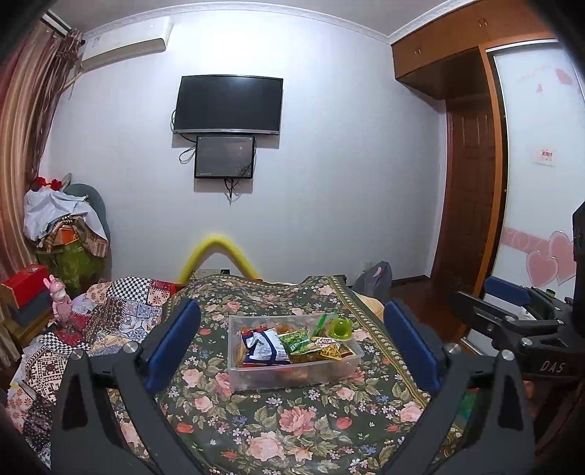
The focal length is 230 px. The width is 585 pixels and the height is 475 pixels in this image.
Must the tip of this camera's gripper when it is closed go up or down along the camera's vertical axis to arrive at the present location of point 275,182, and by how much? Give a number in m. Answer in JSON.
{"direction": "up", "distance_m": 0.413}

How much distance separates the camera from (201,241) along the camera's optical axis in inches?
59.17

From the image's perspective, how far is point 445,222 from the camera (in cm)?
188.5

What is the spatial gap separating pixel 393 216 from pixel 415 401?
5.851 feet

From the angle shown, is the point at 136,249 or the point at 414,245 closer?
the point at 136,249

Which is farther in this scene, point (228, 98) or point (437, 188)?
point (437, 188)

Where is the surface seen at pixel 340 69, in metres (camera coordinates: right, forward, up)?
(0.380, 1.419, 1.338)

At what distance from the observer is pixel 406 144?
1.731 metres

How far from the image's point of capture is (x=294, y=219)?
164.6cm

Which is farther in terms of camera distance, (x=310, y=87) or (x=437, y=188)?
(x=437, y=188)

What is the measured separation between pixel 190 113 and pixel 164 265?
3.591 feet

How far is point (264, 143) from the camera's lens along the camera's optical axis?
1.452 m

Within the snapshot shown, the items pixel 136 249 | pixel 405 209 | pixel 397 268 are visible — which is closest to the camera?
pixel 136 249

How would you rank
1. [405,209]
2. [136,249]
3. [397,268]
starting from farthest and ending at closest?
[397,268] > [405,209] > [136,249]

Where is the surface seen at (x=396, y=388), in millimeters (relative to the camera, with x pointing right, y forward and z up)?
(205, 338, -304)

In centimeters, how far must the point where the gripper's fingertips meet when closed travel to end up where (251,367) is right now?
27.7

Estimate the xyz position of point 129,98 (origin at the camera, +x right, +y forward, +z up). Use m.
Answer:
(-1.206, 1.083, 1.010)

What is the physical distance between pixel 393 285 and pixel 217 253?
5.547 ft

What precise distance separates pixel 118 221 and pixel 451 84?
2990 millimetres

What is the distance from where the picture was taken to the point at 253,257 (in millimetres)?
1634

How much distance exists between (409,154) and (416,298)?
136.4cm

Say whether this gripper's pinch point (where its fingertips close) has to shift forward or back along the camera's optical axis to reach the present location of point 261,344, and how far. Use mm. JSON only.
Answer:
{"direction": "forward", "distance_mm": 227}

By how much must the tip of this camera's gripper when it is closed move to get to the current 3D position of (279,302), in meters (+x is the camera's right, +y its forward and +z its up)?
(-0.046, 0.619, -0.192)

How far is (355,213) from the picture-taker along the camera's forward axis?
176.4 cm

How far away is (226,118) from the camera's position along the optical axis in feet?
4.186

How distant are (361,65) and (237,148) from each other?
129.9 cm

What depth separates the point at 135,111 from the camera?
3.713ft
